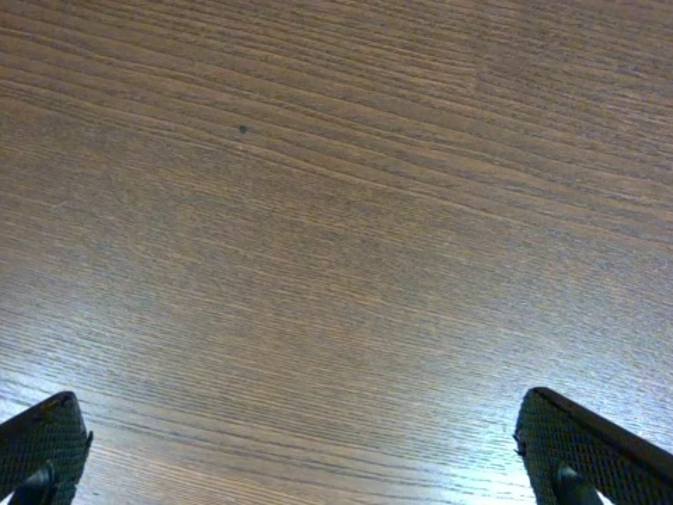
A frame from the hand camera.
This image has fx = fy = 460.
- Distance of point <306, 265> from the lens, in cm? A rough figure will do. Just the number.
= 23
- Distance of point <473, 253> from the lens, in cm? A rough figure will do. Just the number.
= 22
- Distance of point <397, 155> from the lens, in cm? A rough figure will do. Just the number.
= 22
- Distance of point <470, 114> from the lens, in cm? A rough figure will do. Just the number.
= 21
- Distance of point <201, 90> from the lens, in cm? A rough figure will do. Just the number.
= 21
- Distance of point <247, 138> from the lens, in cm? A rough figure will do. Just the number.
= 21
